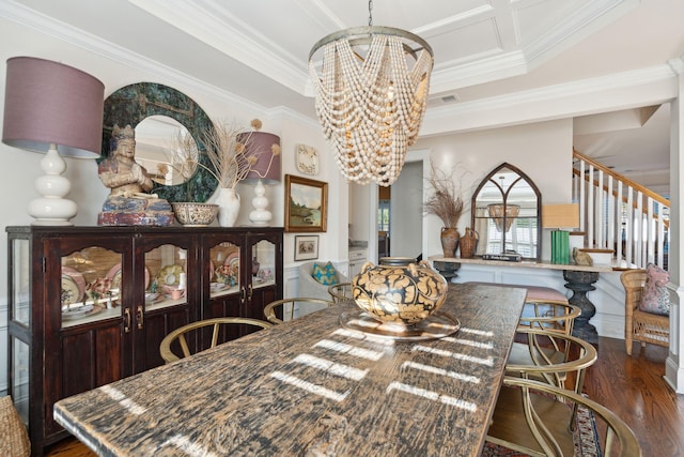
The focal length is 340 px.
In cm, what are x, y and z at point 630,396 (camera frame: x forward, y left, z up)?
(250, -210, -122)

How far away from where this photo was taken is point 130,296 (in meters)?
2.00

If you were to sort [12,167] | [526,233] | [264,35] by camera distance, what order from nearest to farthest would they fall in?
1. [12,167]
2. [264,35]
3. [526,233]

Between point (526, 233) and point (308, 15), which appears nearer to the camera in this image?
point (308, 15)

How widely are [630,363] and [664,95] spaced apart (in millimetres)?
2290

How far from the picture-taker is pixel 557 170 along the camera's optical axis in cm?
404

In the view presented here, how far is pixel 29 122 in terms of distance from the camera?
1.68 metres

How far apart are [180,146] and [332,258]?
2.09 m

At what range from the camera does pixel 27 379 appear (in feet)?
5.74

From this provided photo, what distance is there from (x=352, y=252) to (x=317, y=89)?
4.08 meters

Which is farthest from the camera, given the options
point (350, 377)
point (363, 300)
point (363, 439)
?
point (363, 300)

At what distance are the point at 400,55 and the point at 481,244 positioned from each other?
3.43 m

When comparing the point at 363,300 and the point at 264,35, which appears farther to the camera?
the point at 264,35

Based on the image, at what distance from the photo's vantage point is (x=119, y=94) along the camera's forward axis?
91.7 inches

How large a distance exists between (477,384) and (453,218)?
3676 mm

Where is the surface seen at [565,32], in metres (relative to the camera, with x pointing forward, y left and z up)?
(2.35, -1.54, 1.34)

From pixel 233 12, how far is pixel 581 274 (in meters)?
3.93

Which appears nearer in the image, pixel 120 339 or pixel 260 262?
pixel 120 339

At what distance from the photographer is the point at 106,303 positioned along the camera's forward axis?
1.93 m

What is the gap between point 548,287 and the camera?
406cm

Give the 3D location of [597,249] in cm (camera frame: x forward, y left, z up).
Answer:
(362, -270, -23)

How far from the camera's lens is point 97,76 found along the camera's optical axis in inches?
89.3

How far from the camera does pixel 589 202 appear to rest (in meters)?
4.01
